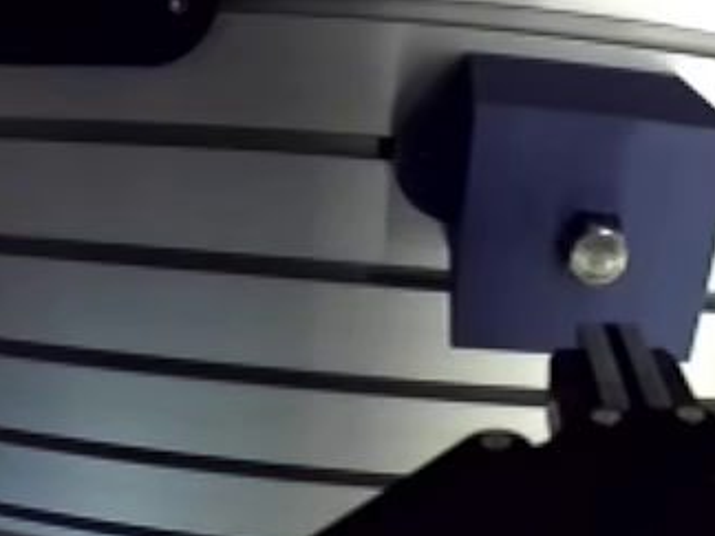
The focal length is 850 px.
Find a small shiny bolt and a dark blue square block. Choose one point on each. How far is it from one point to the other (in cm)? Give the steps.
Small shiny bolt: at (601, 245), depth ≈ 23.0 cm
Dark blue square block: at (601, 142), depth ≈ 22.3 cm
Difference across the image ≈ 2.7 cm
Depth difference = 23.0 − 22.3 = 0.7 cm
Total distance = √(difference across the image² + depth difference²) = √(2.7² + 0.7²) = 2.8 cm
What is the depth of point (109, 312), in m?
0.324
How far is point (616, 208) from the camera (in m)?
0.231
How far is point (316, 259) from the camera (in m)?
0.319
